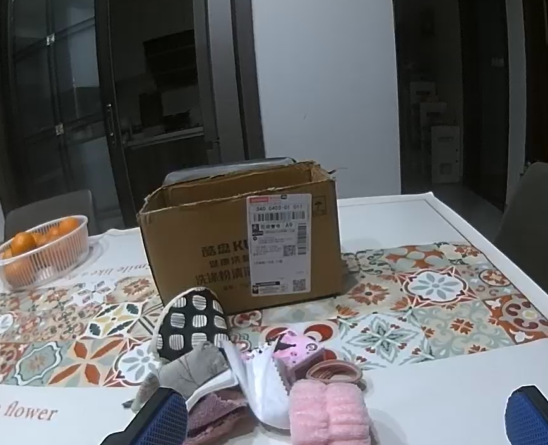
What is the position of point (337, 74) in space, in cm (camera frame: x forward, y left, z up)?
(154.3, -24.3, 62.6)

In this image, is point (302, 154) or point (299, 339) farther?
point (302, 154)

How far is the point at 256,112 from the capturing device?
1.631m

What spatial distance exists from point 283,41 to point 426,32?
2642mm

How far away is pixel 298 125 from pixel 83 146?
1.116 m

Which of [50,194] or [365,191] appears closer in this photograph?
[365,191]

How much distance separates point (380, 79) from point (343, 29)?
0.878 ft

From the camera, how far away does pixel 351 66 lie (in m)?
1.526

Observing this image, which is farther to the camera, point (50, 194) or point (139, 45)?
point (139, 45)

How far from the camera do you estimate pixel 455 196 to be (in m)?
3.170

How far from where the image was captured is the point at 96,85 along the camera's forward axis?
1735 millimetres

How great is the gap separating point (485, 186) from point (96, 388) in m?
3.428

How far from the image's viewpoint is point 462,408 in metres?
0.273

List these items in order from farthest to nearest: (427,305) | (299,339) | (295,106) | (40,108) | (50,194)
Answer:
(50,194)
(40,108)
(295,106)
(427,305)
(299,339)

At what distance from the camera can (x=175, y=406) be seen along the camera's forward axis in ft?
0.335

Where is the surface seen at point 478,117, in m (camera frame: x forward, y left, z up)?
(3.072, -1.782, 1.003)

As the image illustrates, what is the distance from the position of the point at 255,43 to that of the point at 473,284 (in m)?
1.404

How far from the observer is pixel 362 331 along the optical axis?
406 millimetres

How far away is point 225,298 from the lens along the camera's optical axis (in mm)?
469

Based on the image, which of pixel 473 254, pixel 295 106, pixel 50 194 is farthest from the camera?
pixel 50 194

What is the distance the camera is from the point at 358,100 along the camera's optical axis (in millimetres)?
1568

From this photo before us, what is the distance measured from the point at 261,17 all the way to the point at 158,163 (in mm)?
2466

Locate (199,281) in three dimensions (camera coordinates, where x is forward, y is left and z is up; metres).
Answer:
(0.458, 0.090, -0.068)
